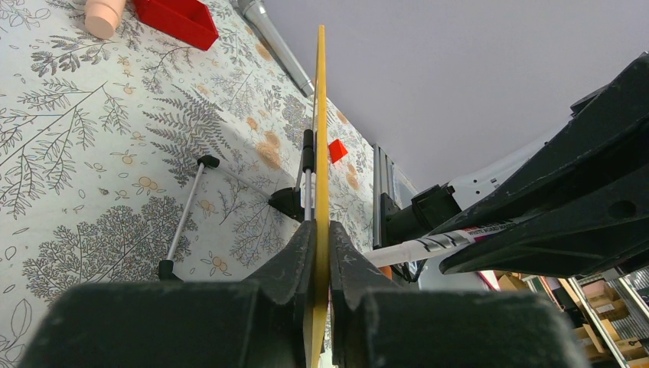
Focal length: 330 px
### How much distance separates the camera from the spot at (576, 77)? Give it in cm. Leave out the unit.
74.9

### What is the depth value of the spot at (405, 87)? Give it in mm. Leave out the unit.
796

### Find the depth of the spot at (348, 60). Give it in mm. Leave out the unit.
771

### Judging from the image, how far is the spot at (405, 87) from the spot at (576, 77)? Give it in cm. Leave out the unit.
38.8

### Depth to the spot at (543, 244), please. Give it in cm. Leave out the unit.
15.9

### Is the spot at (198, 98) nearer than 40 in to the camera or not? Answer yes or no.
Yes.

